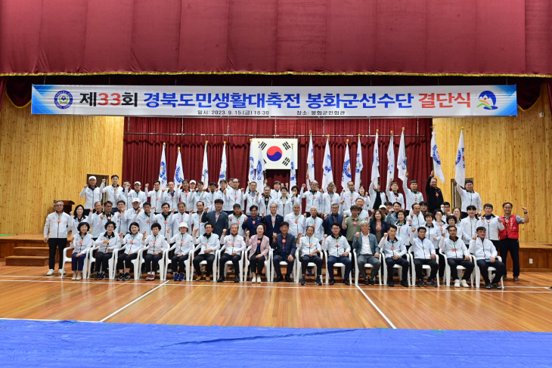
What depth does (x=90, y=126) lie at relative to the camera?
13.2 m

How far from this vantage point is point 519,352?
4258 mm

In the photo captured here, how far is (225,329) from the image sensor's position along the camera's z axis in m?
4.92

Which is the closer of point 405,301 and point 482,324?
point 482,324

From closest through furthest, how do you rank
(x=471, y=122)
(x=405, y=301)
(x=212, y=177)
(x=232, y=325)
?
(x=232, y=325)
(x=405, y=301)
(x=471, y=122)
(x=212, y=177)

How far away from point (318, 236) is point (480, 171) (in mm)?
5953

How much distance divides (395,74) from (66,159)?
9.94 meters

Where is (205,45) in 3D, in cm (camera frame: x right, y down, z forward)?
(-182, -356, 1051)

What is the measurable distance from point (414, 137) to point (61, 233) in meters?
11.6

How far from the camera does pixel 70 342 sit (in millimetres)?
4340

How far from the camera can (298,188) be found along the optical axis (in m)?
14.8

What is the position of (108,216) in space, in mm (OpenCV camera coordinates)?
(-3784, 735, 9219)

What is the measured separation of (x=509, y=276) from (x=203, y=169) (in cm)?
896

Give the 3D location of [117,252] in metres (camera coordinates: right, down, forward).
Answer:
(-3.32, 1.43, 8.56)

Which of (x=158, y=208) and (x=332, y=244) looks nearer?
(x=332, y=244)

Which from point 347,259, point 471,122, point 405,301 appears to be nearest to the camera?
point 405,301

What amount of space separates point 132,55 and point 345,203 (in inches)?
259

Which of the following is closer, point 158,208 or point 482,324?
point 482,324

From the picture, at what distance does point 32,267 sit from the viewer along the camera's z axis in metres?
9.77

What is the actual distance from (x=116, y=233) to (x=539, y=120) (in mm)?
11063

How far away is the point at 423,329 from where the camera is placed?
16.5ft

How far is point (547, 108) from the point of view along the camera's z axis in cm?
1080

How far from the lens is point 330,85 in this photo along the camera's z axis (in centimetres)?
1102
